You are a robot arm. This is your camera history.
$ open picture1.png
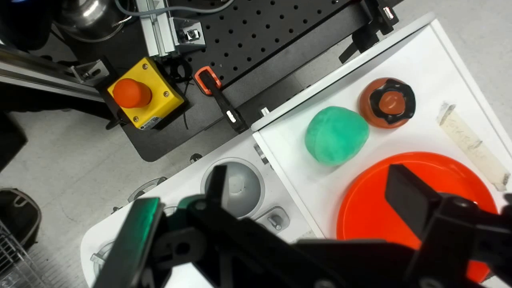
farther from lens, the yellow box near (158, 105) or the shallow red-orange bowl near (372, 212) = The yellow box
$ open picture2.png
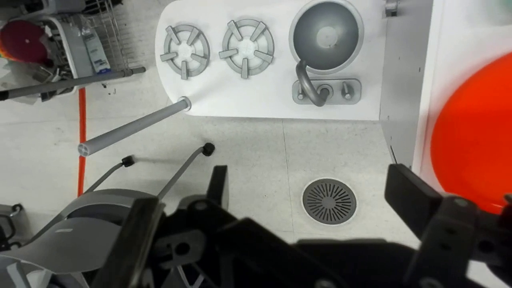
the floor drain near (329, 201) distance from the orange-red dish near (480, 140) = 105.0 centimetres
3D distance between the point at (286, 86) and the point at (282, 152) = 60.9 centimetres
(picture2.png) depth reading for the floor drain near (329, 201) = 130.3 centimetres
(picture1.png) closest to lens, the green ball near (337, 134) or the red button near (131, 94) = The green ball
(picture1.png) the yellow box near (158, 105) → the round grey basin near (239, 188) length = 41.5 centimetres
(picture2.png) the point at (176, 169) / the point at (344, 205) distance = 84.0 centimetres
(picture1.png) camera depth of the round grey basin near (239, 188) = 77.7 centimetres
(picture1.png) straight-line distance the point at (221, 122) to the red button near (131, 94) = 82.9 centimetres
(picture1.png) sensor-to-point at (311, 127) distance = 31.8 centimetres
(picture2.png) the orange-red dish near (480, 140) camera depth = 29.2 centimetres
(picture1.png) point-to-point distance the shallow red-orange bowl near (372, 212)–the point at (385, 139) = 8.9 centimetres
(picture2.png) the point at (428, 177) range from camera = 31.6 centimetres
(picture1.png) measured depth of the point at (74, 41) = 47.0 centimetres
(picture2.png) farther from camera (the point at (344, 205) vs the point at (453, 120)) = The point at (344, 205)
